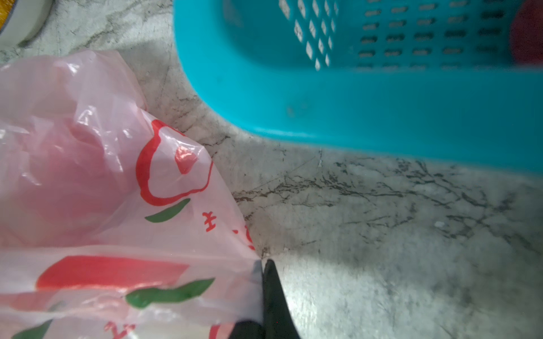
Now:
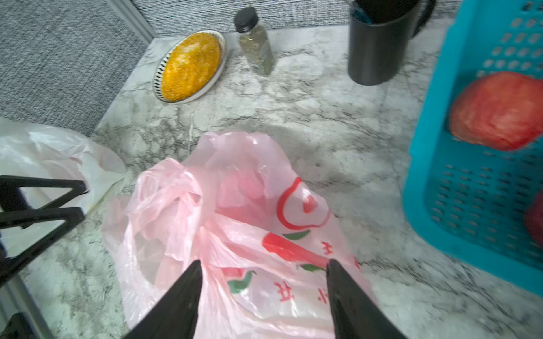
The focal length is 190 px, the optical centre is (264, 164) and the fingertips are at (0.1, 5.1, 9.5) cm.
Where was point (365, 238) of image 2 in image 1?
[267, 155]
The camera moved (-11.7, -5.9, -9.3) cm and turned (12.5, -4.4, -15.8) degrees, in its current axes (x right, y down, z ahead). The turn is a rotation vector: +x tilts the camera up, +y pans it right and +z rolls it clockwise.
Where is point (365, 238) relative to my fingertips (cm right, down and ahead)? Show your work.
Match in image 1: (267, 155)
Lens distortion: small
Corrected for the turn = (267, 155) rotated by (-12.5, 4.4, 15.8) degrees = (278, 200)
Parallax in x = 278 - 365 = -87 px
Pixels from centre = 278 - 264 = 14 px
Depth = (focal length * move right - pixels from centre * move ahead) / parallax = (190 * (-11.7) - 14 * (-9.3)) / (-87) = (-2223 - (-130.2)) / (-87) = -2092.8 / (-87) = 24.1 cm
Right of the camera ≈ 12.9 cm
Down from the camera ≈ 8.7 cm
Offset = (right, down, depth) - fingertips = (12.9, 8.7, 24.1) - (0.1, 5.1, 9.5) = (12.8, 3.6, 14.6) cm
Would the fingertips close on that exact spot? no
